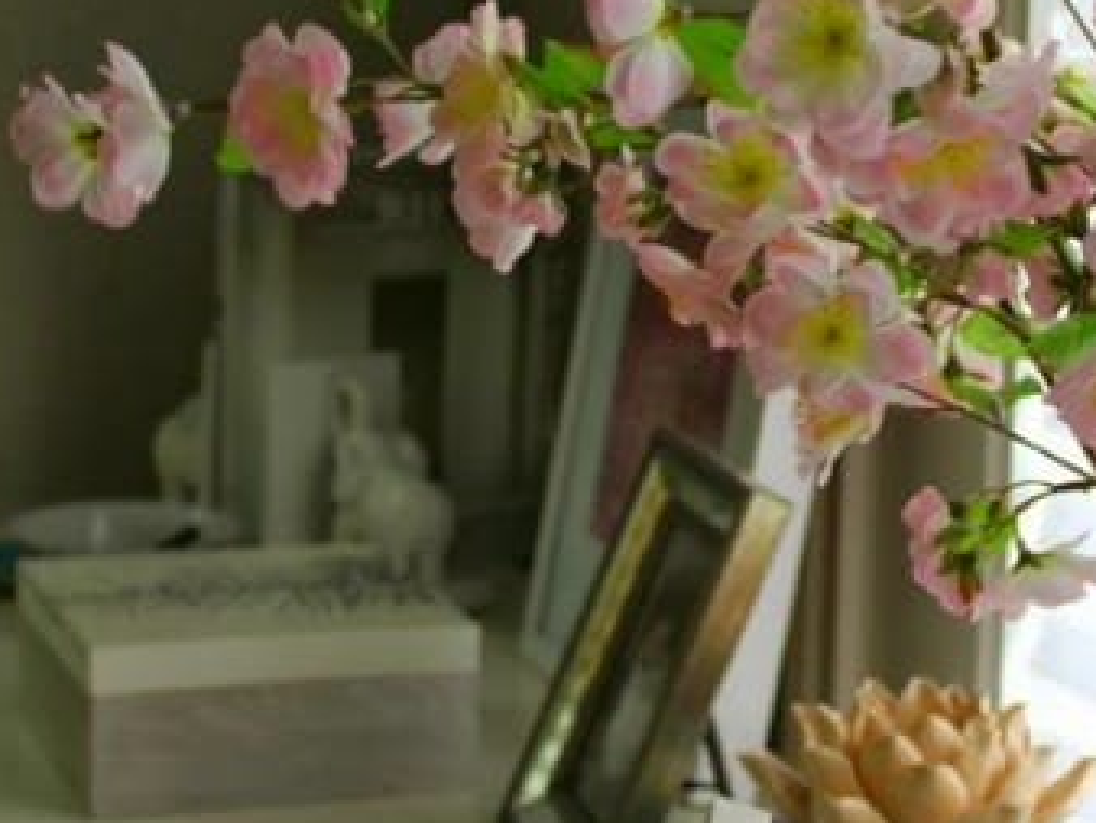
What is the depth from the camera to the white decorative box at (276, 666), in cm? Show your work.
Edges: (25, 693), (483, 658)
Real size parallel to the image plane ≈ 24.1 cm
Size in pixels = √((483 - 25)² + (693 - 658)²) = 459 px
Focal length ≈ 3090 px
Distance from the camera = focal length · real size / size in pixels = 3090 · 24.1 / 459 = 162.2 cm
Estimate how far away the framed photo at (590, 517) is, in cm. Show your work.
Edges: (616, 245), (542, 667)
Real size parallel to the image plane ≈ 25.5 cm
Size in pixels = √((616 - 542)² + (667 - 245)²) = 428 px
Distance from the camera = focal length · real size / size in pixels = 3090 · 25.5 / 428 = 184.1 cm
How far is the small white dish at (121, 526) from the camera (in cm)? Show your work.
Edges: (12, 532), (231, 521)
Real size parallel to the image plane ≈ 15.1 cm
Size in pixels = √((231 - 12)² + (532 - 521)²) = 219 px
Distance from the camera = focal length · real size / size in pixels = 3090 · 15.1 / 219 = 213.1 cm
